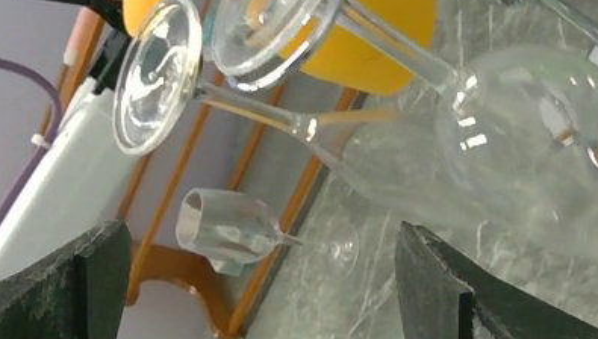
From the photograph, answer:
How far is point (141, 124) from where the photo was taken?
27.0 cm

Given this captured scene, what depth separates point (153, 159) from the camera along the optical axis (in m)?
0.879

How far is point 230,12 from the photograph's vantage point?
219 millimetres

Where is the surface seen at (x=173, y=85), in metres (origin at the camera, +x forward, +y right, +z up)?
(0.255, -0.049, 0.033)

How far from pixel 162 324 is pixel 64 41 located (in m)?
0.423

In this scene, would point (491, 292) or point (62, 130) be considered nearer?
point (491, 292)

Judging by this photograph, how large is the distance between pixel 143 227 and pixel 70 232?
0.446m

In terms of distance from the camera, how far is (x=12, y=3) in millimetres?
884

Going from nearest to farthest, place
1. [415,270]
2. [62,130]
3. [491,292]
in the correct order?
[491,292] < [415,270] < [62,130]

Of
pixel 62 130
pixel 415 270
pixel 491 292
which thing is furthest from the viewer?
pixel 62 130

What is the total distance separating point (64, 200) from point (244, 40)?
284mm

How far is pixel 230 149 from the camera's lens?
3.202ft

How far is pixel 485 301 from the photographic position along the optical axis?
0.096 meters

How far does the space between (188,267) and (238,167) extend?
0.504 feet

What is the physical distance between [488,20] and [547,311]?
556 millimetres

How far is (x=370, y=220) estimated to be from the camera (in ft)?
2.231

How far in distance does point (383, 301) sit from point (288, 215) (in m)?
0.193

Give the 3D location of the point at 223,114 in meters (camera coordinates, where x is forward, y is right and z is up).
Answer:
(0.977, -0.114, 0.083)

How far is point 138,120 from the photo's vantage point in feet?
0.904

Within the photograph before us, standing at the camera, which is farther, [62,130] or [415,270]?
[62,130]

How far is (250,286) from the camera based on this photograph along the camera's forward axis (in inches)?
32.15

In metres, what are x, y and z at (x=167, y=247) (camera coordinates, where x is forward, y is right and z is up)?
(0.917, -0.185, -0.108)
